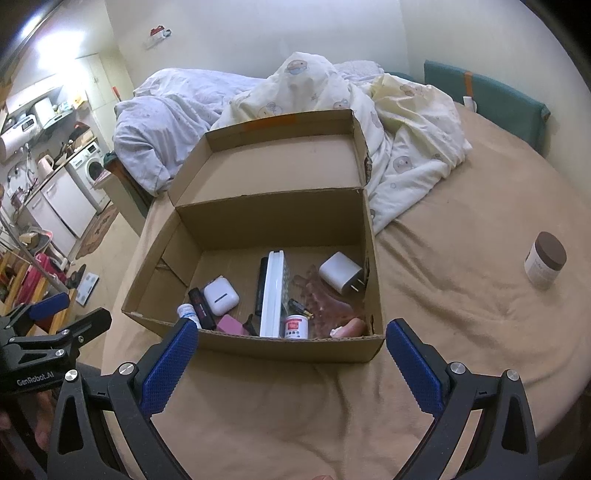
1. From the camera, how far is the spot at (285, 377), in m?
0.227 m.
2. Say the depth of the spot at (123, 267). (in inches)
46.7 in.
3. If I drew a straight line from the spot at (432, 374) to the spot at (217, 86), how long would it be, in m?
1.096 m.
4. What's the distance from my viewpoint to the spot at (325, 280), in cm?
28.9 cm.
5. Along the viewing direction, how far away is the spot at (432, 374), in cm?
6.1 cm.
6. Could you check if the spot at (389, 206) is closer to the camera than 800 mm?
Yes.
